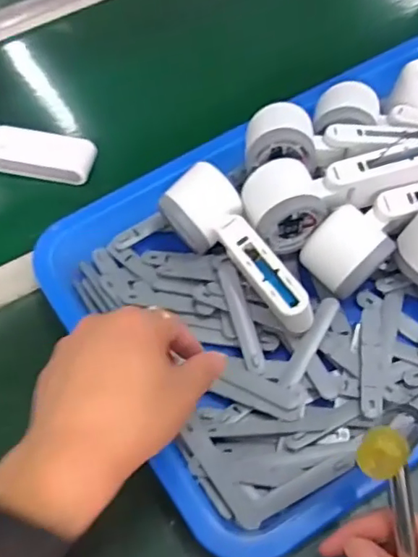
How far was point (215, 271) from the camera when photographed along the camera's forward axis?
450 millimetres

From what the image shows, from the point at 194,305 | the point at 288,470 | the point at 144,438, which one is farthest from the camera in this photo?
the point at 194,305

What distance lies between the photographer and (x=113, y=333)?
0.26 meters

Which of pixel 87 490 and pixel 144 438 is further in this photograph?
pixel 144 438

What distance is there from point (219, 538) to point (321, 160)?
326mm

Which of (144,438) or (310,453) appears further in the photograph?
(310,453)

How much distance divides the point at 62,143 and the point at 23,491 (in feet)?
1.37

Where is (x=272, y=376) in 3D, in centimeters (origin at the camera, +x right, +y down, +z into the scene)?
(4.9, 7.7, 40.4)

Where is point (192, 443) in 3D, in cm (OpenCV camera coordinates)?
(-1.2, 11.9, 36.4)

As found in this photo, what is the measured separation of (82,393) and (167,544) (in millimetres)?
179

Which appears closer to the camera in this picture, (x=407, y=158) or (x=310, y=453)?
(x=310, y=453)

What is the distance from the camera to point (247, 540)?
12.59 inches

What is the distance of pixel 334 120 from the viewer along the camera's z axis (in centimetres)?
50.3

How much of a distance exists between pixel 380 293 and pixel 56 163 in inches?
13.07

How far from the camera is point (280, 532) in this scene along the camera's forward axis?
12.73 inches

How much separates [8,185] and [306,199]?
0.34 metres

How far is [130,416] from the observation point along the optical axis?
0.24 m

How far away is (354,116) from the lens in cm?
50.4

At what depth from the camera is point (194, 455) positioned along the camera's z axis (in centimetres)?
36.2

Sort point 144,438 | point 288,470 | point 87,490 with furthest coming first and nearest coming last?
point 288,470 > point 144,438 > point 87,490

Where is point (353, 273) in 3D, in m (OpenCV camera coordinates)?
(0.114, -0.001, 0.428)

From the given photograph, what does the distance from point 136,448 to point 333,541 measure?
149mm

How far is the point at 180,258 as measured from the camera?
0.47 meters
